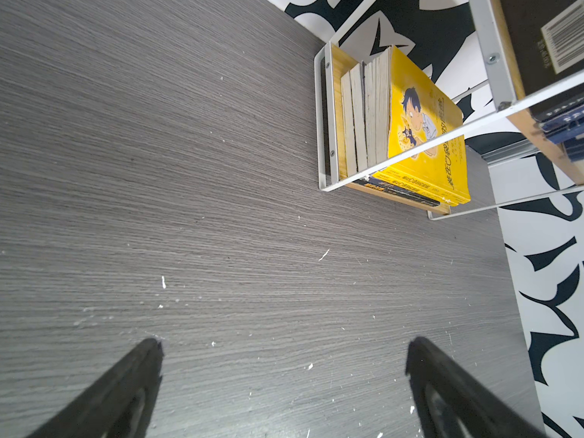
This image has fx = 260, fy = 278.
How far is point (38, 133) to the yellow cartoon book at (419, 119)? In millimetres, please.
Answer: Approximately 397 millimeters.
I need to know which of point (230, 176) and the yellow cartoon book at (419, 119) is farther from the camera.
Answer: The yellow cartoon book at (419, 119).
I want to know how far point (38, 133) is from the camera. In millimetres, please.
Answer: Approximately 182 millimeters.
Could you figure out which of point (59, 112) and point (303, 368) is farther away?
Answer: Point (303, 368).
